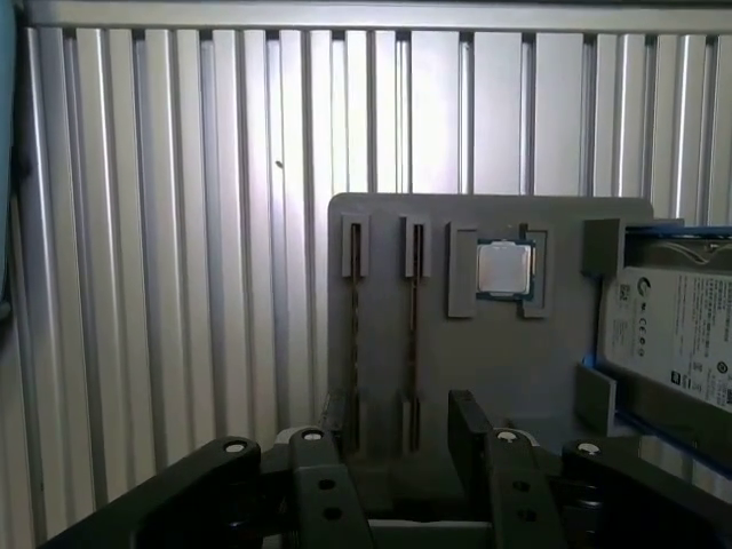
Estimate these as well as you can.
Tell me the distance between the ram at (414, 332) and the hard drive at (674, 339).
13.7 cm
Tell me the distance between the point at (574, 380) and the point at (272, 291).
20.3 cm
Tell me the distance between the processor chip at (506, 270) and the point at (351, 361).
11.1 cm
